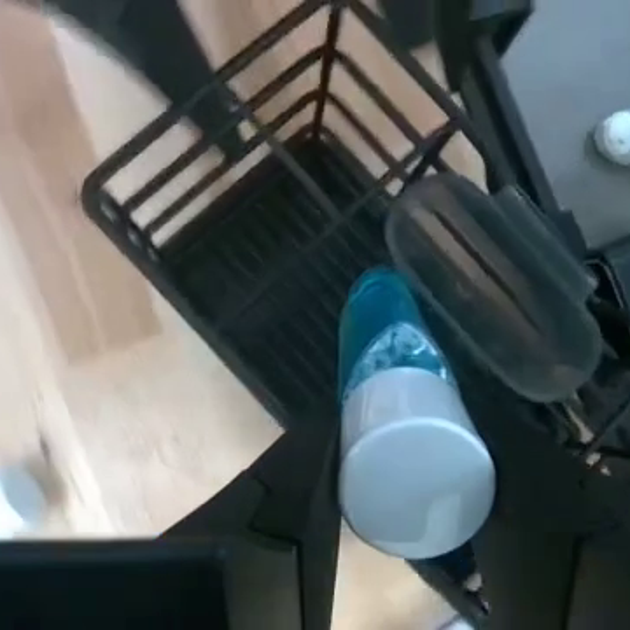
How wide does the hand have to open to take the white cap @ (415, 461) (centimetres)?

The white cap @ (415, 461) measures 2.1 centimetres across.

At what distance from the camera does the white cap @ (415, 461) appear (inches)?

The range from the camera to the white cap @ (415, 461) is 3.2 inches.

